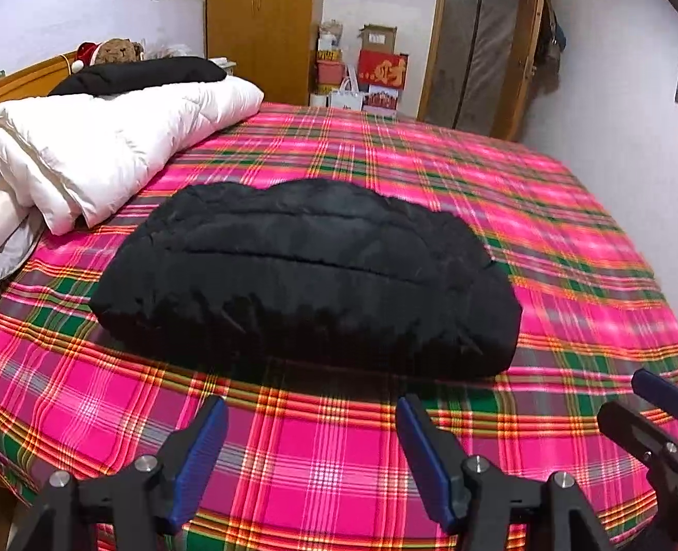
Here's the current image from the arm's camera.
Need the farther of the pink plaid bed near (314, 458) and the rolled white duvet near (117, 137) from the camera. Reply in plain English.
The rolled white duvet is further.
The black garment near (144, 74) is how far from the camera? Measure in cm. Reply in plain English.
60.3 centimetres, roughly.
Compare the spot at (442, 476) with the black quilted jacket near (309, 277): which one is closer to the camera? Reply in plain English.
It's the spot at (442, 476).
